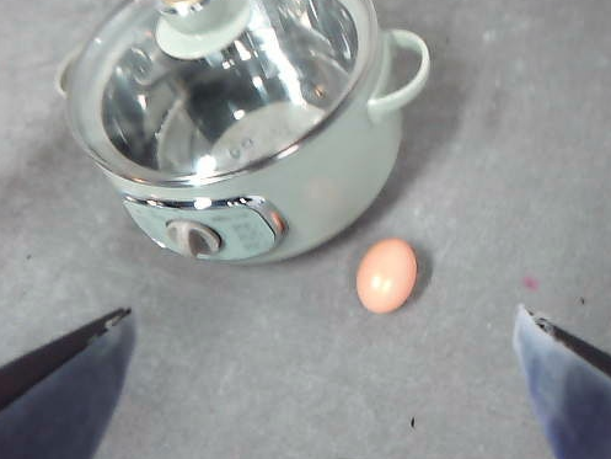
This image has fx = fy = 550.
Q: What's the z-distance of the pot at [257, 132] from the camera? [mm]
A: 513mm
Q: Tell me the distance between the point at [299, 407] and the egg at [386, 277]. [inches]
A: 4.5in
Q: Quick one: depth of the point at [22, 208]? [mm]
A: 582mm
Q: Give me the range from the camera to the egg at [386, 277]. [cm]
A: 39.7cm
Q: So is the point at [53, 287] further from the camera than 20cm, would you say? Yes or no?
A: Yes
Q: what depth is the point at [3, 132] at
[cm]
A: 65.0cm
